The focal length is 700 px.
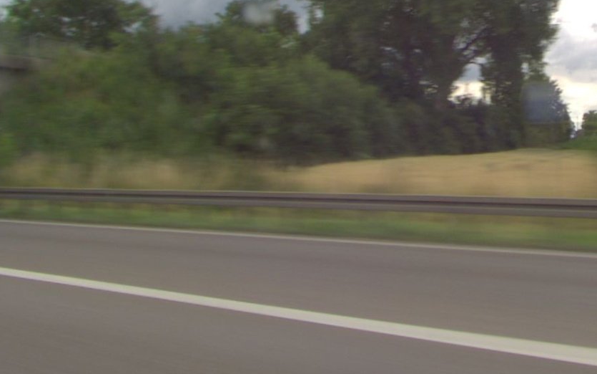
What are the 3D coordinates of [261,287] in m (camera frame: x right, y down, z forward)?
(-0.40, 1.11, 8.40)

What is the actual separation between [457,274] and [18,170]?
21303mm

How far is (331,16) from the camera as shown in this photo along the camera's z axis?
58225 mm

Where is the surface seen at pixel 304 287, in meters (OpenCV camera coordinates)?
(0.10, 1.12, 8.33)

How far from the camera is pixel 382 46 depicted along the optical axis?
6401 centimetres

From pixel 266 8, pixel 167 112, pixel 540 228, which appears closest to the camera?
pixel 540 228

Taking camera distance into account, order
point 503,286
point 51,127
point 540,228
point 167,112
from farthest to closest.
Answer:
1. point 167,112
2. point 51,127
3. point 540,228
4. point 503,286

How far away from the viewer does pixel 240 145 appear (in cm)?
3469

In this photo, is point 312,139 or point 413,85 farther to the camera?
point 413,85

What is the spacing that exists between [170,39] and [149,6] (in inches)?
121

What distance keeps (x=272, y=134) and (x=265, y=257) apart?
24208 millimetres

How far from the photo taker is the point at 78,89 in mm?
37104

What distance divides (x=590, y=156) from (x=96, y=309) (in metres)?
11.4

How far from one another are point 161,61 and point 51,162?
11.7 metres

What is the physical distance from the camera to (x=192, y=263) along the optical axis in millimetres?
10504

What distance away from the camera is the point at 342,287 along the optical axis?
322 inches

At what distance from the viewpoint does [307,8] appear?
64.4m

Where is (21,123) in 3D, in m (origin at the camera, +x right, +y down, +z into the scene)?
(-11.84, -2.71, 33.48)

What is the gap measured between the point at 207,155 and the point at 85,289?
24.9 meters

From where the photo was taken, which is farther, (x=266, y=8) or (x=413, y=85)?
(x=266, y=8)

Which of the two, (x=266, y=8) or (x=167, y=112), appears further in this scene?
(x=266, y=8)

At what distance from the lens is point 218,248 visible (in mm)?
12145

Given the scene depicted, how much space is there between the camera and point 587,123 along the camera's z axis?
1447cm
